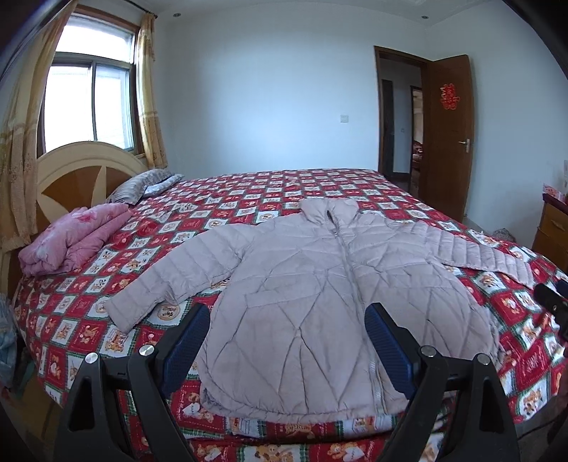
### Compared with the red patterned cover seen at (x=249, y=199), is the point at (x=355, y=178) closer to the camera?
No.

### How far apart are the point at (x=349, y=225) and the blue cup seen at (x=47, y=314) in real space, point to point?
I can't answer that: there isn't a blue cup in the photo.

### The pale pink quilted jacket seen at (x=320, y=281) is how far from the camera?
Roughly 0.39m from the viewpoint.

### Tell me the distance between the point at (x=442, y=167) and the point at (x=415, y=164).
I'd say 2.02m.

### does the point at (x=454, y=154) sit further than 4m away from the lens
No.

